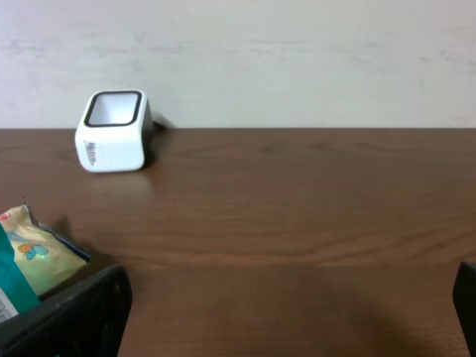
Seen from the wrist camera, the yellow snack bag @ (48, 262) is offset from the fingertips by 19 centimeters left.
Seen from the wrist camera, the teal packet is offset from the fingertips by 16 centimeters left.
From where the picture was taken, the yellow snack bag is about 25 centimeters away.
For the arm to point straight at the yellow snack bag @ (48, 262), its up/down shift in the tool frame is 9 centimeters down.
